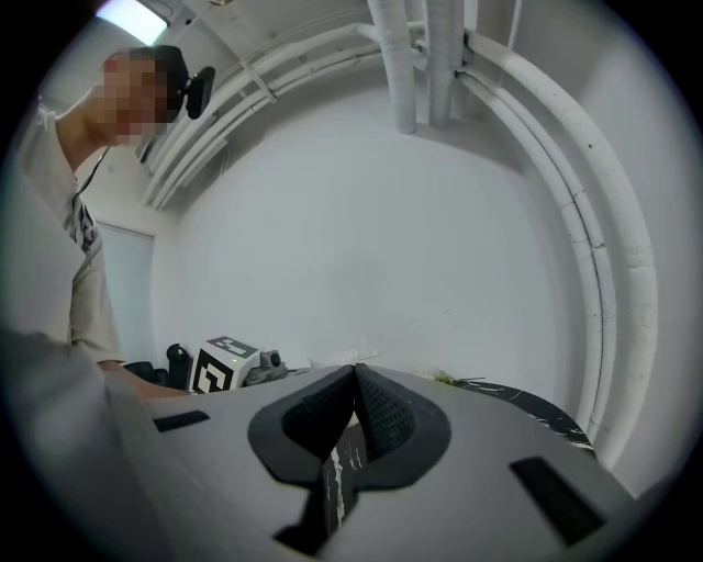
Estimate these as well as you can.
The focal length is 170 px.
(1) depth of the surface at 459,236
Answer in a sentence.
Solution: Looking through the camera, the surface at 459,236 is about 65.5 centimeters away.
(2) Which is farther from the spot the photo was taken from, the surface at 397,256 or the surface at 237,279? Answer in a sentence.
Solution: Seen from the camera, of the surface at 397,256 and the surface at 237,279 the further one is the surface at 237,279.
(3) Say which is nearer to the lens: the surface at 456,315 or the surface at 394,169. Answer in a sentence.
Solution: Measured from the camera, the closer of the surface at 456,315 and the surface at 394,169 is the surface at 456,315.
(4) What depth does the camera see the surface at 354,349 at? Answer in a sentence.
Solution: From the viewpoint of this photo, the surface at 354,349 is 75.5 centimeters away.
(5) How far is the surface at 347,352 from where the picture was taken? Answer in a sentence.
Solution: From the lens, the surface at 347,352 is about 76.3 centimeters away.
